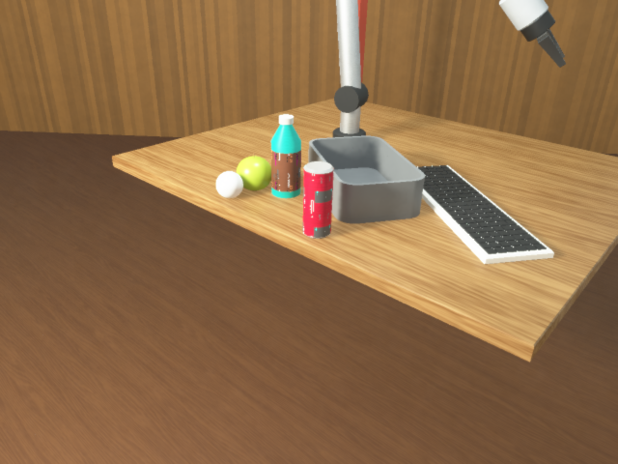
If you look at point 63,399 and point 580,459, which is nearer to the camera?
point 580,459

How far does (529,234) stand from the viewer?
0.95 m

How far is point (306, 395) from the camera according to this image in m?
1.71

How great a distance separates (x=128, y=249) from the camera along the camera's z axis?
2531mm

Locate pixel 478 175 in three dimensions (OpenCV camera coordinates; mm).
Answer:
(411, -137, 1252)

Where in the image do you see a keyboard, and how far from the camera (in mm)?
[479,219], 996 mm

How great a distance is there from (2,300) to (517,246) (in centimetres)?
207.1

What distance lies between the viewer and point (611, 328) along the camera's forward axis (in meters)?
2.06

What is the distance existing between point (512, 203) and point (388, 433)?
84.7 centimetres

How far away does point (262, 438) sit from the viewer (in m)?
1.55

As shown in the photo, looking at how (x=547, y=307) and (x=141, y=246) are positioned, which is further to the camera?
(x=141, y=246)

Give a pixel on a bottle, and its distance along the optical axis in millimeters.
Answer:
(286, 159), 1067 millimeters

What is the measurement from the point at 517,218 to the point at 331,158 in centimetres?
44.3

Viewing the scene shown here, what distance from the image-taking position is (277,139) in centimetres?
105.8

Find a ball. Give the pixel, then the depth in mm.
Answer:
[229,185], 1066 mm

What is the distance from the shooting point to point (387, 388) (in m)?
1.75

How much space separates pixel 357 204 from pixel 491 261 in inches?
10.44

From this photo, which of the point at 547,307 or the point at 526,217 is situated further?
the point at 526,217

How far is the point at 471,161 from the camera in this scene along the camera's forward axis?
133.6 cm

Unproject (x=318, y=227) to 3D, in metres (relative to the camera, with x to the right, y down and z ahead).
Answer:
(0.017, -0.008, 0.934)

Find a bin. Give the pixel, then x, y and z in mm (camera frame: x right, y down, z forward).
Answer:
[369,167], at (149, -159, 1273)
